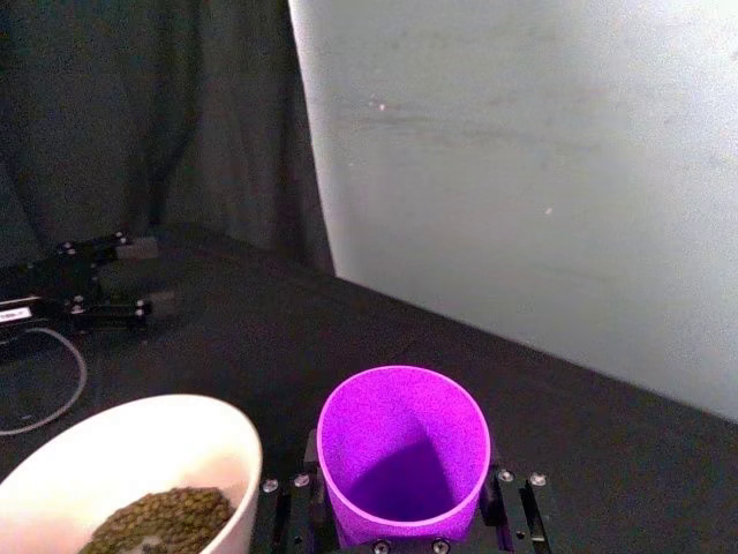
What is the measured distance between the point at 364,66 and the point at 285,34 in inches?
5.84

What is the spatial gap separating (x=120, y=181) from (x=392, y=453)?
816mm

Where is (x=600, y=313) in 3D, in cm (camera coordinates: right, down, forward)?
(35.3, 5.4, 68.7)

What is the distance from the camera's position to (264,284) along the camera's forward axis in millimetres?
599

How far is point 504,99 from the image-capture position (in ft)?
2.189

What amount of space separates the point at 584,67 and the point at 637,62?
0.061 metres

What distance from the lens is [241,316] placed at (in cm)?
53.0

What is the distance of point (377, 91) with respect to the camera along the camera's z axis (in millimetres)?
812

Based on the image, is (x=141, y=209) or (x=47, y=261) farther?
(x=141, y=209)

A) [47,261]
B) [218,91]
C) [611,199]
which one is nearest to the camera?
[47,261]

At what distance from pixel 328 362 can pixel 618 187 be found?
460 mm

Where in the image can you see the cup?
(405,449)

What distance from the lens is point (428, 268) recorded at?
88.1 centimetres

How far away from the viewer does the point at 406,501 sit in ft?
0.563

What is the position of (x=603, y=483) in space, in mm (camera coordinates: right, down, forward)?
(161, 140, 307)

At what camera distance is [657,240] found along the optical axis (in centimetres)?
60.0

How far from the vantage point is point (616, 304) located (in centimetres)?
66.6

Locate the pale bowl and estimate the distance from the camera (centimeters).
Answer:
(186, 414), 28.9 centimeters

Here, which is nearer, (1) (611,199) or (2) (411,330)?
(2) (411,330)
